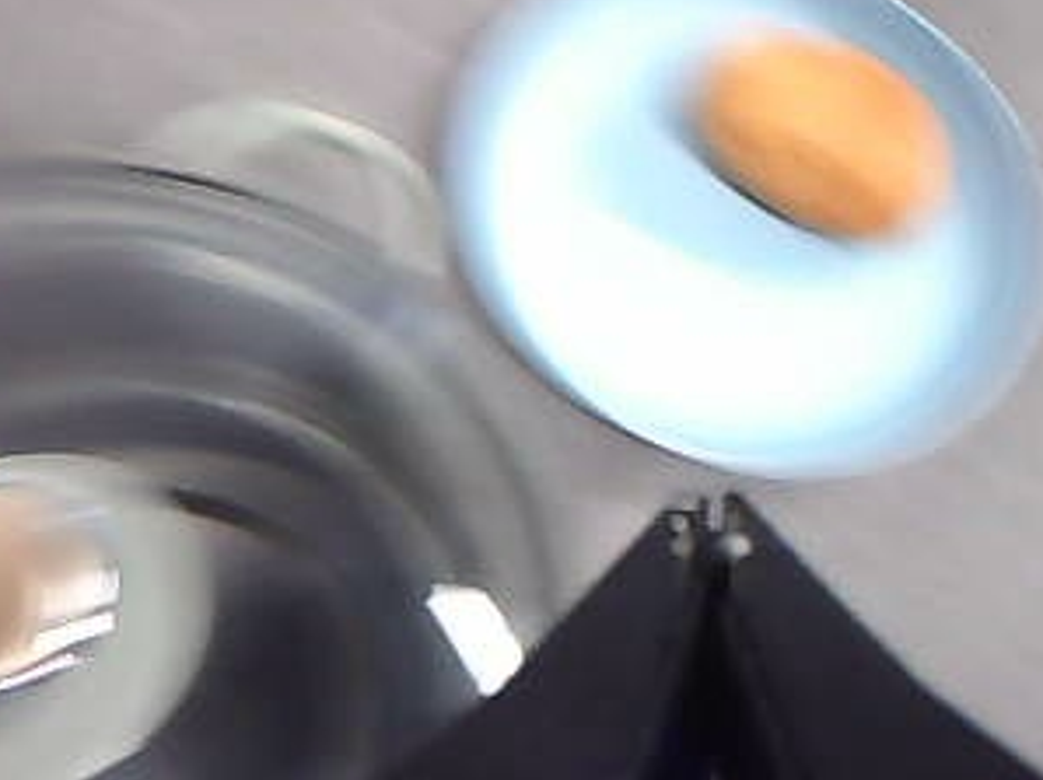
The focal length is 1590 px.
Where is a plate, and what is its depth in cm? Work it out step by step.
Pixel: (617, 264)
Endpoints: (469, 53), (1023, 360)
Apparent size = √((1023 - 469)² + (360 - 53)²) = 633 px
Actual size ≈ 22.0 cm
Distance = focal length · actual size / apparent size = 1590 · 22.0 / 633 = 55.3 cm
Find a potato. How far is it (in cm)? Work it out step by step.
Pixel: (824, 134)
Endpoints: (702, 73), (946, 195)
Apparent size = √((946 - 702)² + (195 - 73)²) = 273 px
Actual size ≈ 9.5 cm
Distance = focal length · actual size / apparent size = 1590 · 9.5 / 273 = 55.3 cm
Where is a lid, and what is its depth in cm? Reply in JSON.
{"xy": [22, 543], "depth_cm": 30.6}
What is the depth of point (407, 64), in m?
0.56
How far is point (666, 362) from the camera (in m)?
0.52
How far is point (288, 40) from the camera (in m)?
0.55
